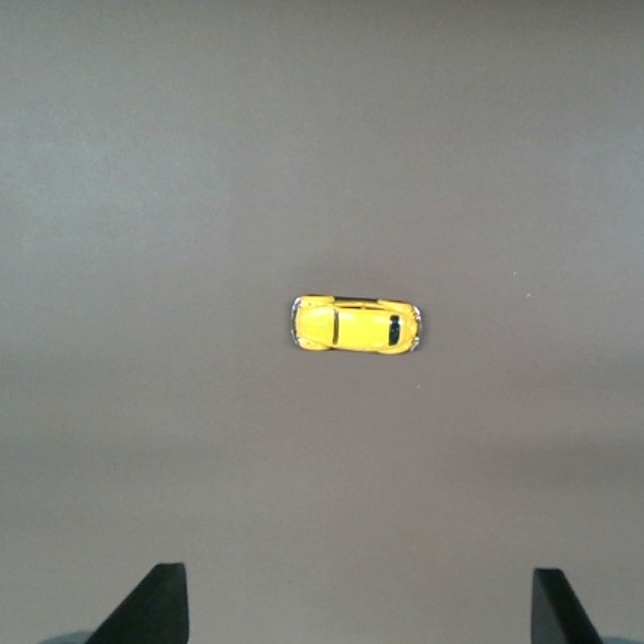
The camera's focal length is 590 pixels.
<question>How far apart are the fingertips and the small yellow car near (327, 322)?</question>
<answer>The separation between the fingertips and the small yellow car near (327, 322) measures 0.352 m.</answer>
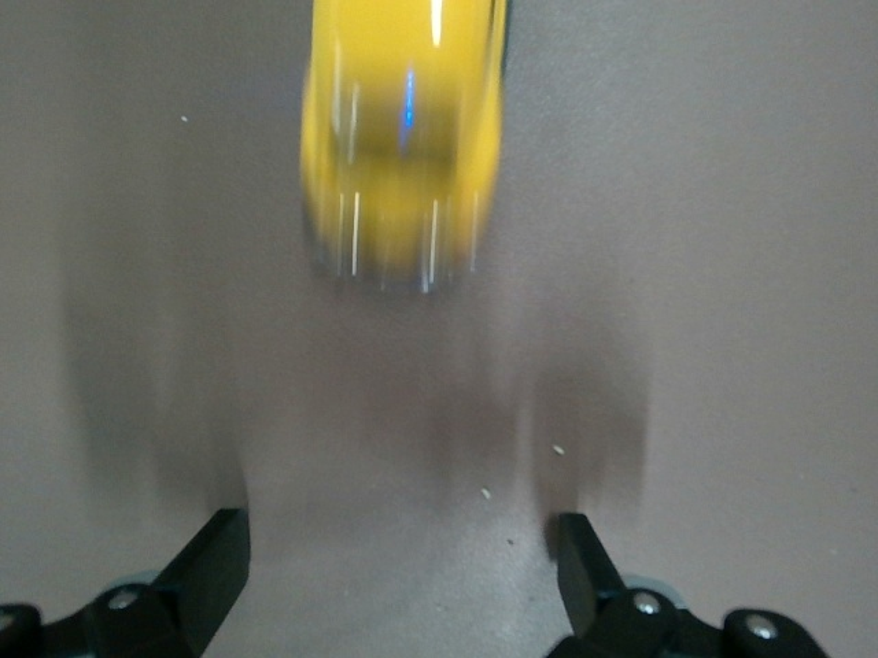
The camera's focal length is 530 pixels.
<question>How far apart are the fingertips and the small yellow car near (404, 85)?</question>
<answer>The separation between the fingertips and the small yellow car near (404, 85) measures 0.123 m.</answer>
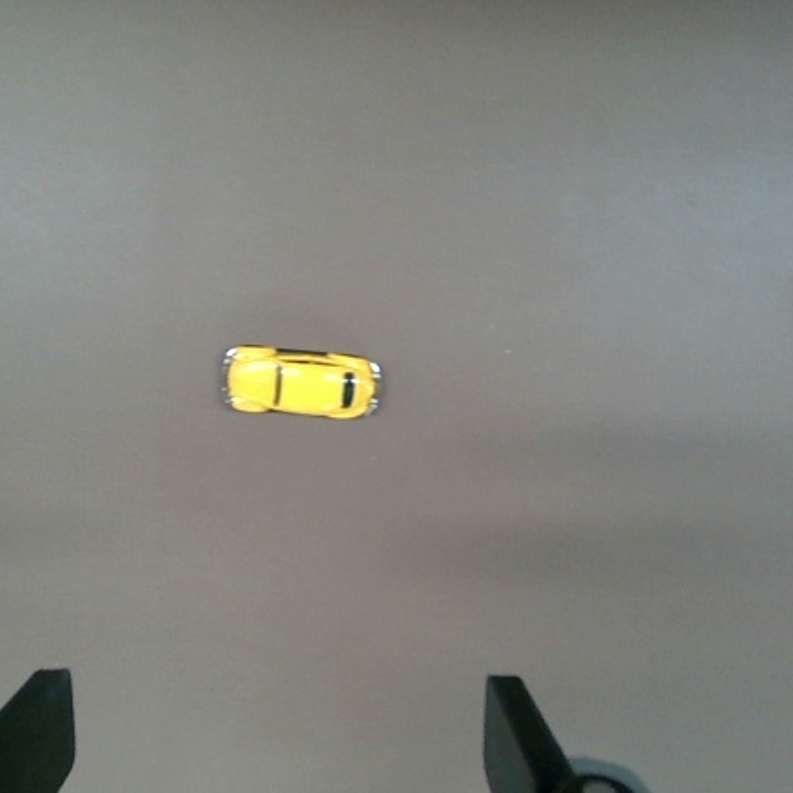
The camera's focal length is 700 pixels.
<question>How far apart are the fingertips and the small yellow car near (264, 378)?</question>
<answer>The separation between the fingertips and the small yellow car near (264, 378) measures 0.349 m.</answer>
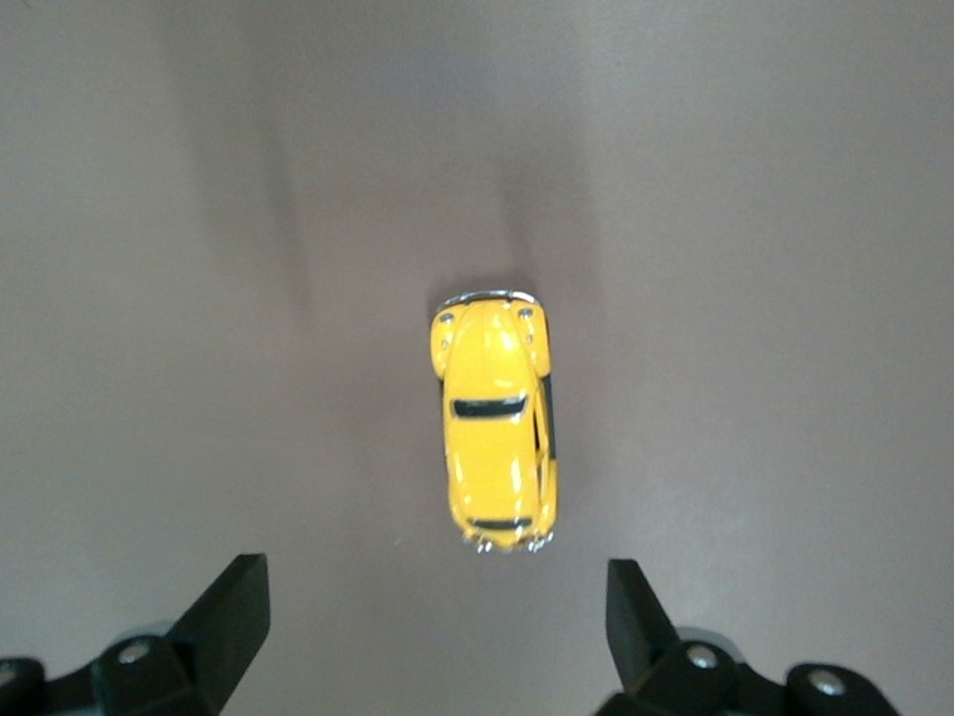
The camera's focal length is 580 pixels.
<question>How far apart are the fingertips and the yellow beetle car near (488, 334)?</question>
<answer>The separation between the fingertips and the yellow beetle car near (488, 334) measures 0.088 m.</answer>
